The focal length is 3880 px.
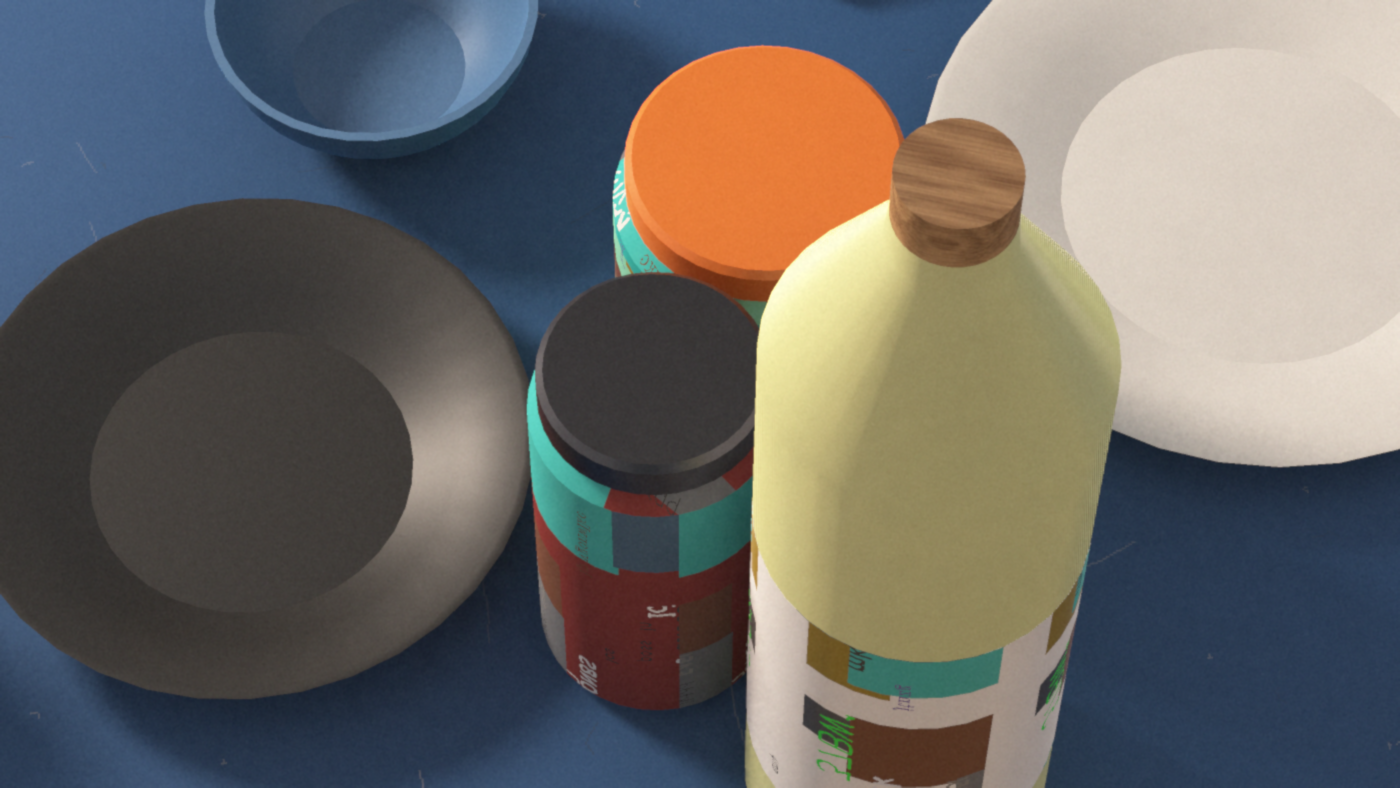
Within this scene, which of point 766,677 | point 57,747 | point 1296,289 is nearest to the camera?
point 766,677

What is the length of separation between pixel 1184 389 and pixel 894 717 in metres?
0.223

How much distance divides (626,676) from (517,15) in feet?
0.785

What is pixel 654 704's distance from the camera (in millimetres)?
1136

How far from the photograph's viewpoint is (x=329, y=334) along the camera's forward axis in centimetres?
120.6

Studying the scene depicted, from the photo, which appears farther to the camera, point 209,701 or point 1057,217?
point 1057,217

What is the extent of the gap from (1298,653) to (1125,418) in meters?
0.088

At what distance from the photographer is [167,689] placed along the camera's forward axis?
1.124 meters

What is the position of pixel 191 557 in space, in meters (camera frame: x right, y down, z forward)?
(-0.153, 0.049, 1.167)

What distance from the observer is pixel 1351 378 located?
47.02 inches

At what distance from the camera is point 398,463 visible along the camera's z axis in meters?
1.184

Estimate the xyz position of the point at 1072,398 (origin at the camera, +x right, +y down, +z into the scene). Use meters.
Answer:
(0.088, 0.001, 0.914)

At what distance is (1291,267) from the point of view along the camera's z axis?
122.1cm

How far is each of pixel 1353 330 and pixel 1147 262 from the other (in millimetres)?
68

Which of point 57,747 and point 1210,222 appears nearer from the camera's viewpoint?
point 57,747

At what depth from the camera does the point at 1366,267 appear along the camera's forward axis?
1.221 m

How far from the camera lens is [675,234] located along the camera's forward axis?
3.525 feet
